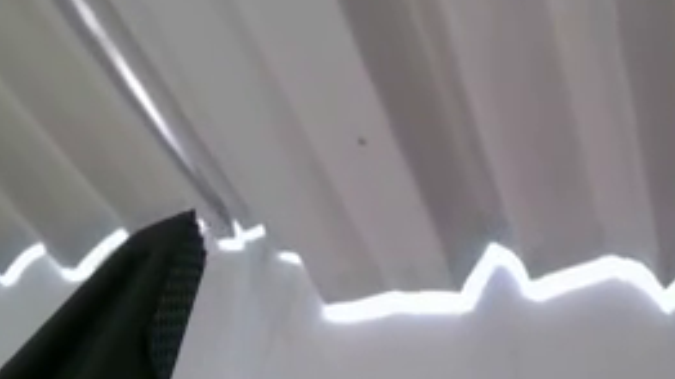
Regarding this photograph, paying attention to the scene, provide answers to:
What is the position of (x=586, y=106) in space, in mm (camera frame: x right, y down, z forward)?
(354, -117, 1162)

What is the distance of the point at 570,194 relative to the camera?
4.210 feet

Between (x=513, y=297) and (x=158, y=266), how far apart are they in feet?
3.96

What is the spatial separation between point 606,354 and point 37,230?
1.17 meters

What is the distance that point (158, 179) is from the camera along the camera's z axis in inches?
63.26

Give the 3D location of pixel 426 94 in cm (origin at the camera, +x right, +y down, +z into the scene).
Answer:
(13.2, -13.6, 121.6)

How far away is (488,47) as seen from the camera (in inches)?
44.87

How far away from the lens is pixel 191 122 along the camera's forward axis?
145.9cm

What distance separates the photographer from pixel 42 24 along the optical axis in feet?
4.55

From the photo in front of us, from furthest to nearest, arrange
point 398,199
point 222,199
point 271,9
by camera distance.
point 222,199, point 398,199, point 271,9

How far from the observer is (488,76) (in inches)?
46.23

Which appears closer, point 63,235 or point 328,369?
point 328,369

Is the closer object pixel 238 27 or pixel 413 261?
pixel 238 27

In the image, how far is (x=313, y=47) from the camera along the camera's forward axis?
118.5 centimetres

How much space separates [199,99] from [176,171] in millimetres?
257

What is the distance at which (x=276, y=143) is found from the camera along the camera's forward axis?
134.7 centimetres

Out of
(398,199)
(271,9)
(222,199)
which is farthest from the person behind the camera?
(222,199)

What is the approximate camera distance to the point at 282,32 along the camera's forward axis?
118.5cm

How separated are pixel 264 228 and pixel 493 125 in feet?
1.75

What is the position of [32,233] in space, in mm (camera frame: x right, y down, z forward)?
(-609, 94, 1782)

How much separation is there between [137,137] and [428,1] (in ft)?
2.11

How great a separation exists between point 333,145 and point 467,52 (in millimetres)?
267
